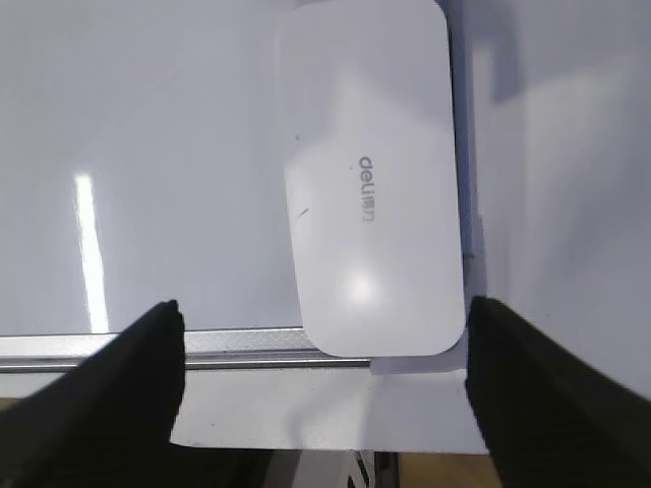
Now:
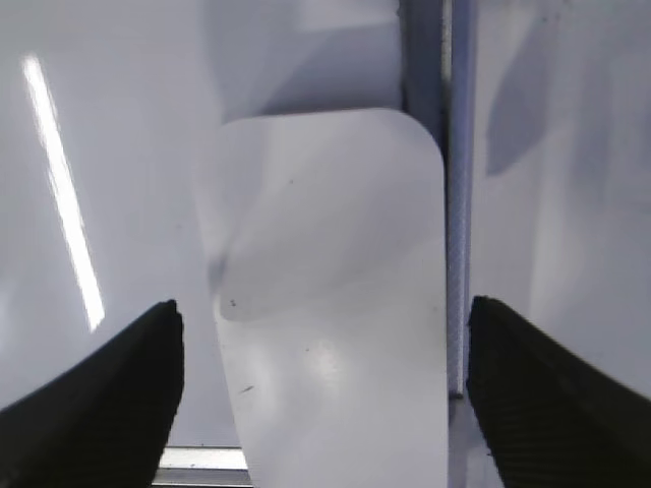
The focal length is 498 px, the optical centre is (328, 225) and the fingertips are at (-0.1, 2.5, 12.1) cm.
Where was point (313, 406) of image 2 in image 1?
[356, 219]
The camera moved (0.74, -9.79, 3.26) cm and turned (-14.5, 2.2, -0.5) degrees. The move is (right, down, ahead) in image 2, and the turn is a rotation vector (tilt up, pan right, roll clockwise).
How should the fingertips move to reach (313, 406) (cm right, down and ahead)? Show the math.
Match in image 1: (356, 219)
Lens distortion: small
Without the rotation = (356, 219) rotated by (14.5, -2.2, 0.5) degrees = (338, 90)
Shift in y = 90 − 406 = -316 px
Pixels from centre = 90 − 225 = -135 px
Depth = (focal length × move down − pixels from centre × move ahead) ÷ shift = (498 × (-9.79) − (-135) × 3.26) ÷ (-316) = (-4875.42 − (-440.1)) ÷ (-316) = -4435.32 ÷ (-316) = 14.0 cm
Right of the camera = (x − centre x) × depth ÷ focal length = (313 − 328) × 14.0 ÷ 498 = -0.4 cm
Down from the camera = (y − centre y) × depth ÷ focal length = (406 − 225) × 14.0 ÷ 498 = 5.1 cm
Offset = (right, down, depth) − fingertips = (-0.4, 5.1, 14.0) − (-0.1, 2.5, 12.1) = (-0.3, 2.6, 1.9) cm
If I closed now, would that point be between the fingertips? no
